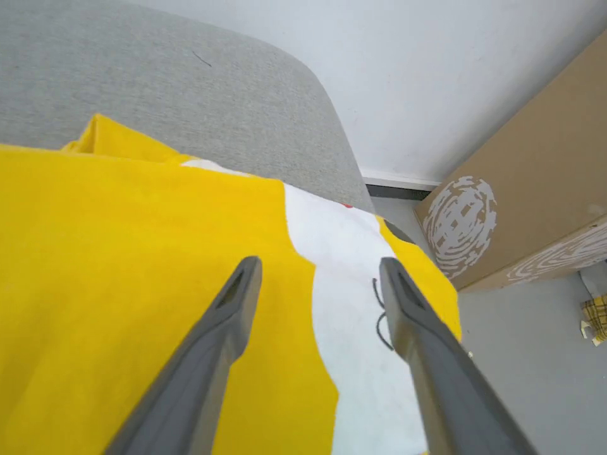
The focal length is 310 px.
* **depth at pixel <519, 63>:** 20.7 inches.
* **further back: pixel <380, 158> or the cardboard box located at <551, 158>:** Pixel <380, 158>.
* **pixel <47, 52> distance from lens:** 8.7 inches.
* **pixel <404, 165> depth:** 28.2 inches.
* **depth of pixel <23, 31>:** 8.8 inches.
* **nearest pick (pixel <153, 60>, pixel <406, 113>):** Pixel <153, 60>.
